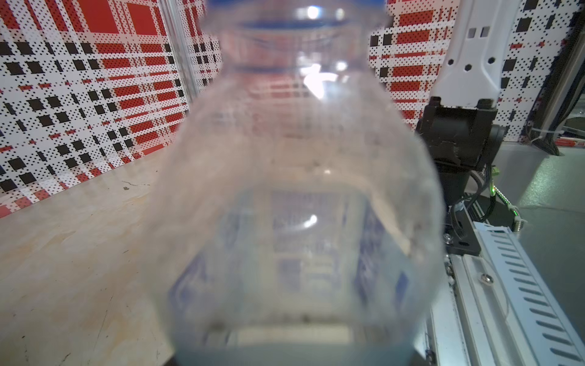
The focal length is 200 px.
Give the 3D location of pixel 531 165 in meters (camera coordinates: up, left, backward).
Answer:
(0.029, -0.466, -0.405)

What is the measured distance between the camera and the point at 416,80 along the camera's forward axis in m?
0.519

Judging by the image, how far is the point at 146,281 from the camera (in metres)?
0.252

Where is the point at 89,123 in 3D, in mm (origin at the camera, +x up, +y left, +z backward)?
(141, 546, -543)

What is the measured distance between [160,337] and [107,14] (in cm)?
73.4

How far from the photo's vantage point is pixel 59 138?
1.635 feet

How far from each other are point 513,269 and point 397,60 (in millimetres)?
471

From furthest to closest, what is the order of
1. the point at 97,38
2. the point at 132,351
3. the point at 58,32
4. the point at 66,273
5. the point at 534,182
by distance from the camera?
the point at 97,38
the point at 58,32
the point at 534,182
the point at 66,273
the point at 132,351

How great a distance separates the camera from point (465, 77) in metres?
0.217

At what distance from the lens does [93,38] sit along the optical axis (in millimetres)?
520

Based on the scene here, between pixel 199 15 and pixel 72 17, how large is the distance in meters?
0.305

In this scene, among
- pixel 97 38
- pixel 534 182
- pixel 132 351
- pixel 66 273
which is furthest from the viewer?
pixel 97 38

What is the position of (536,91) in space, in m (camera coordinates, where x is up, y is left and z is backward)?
(0.185, -0.528, -0.450)

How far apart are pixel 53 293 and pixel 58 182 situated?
41.2 centimetres

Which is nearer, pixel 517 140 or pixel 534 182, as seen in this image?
pixel 534 182

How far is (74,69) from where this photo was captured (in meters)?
0.499

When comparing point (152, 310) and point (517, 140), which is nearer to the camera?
point (152, 310)

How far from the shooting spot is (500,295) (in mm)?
204

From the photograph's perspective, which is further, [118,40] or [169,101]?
[169,101]

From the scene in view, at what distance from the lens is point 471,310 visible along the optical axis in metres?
0.196

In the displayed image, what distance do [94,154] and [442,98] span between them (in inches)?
31.10

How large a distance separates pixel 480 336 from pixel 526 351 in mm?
30

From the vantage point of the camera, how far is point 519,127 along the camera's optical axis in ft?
1.601
